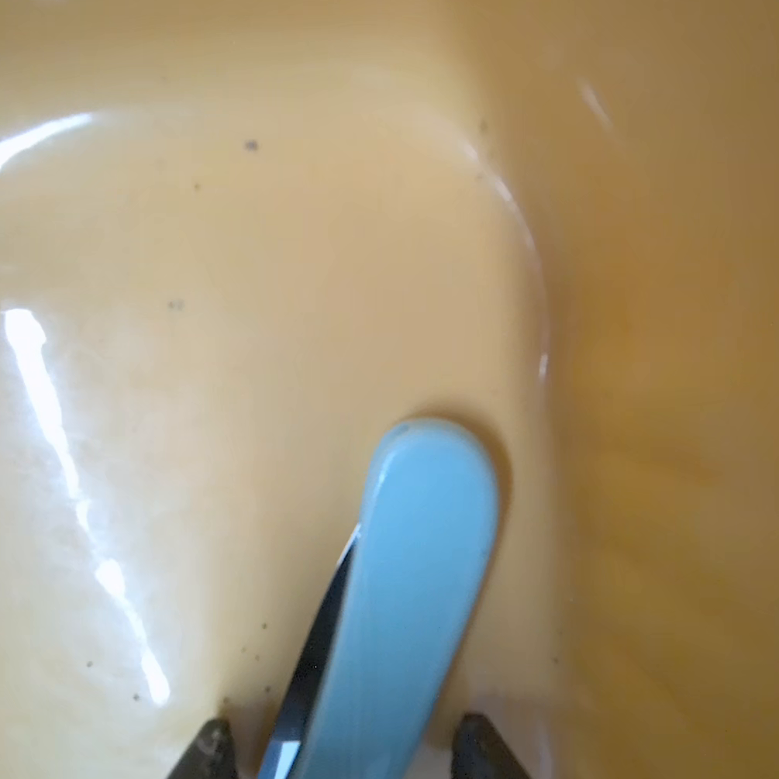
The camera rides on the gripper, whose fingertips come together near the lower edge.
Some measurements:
[request] What distance along the pointing axis separates the jaws from the fruit knife at (415, 570)? Tell me briefly.
[reply] 7 mm.
[request] what's the side-to-side gap from the fingers to the fruit knife at (415, 570)
Tell me briefly.
[reply] Just about 13 mm right.
[request] As the gripper's camera sees it, which way, up or down, to aim at the fruit knife at (415, 570)? Tell me briefly.
[reply] Move the hand up.
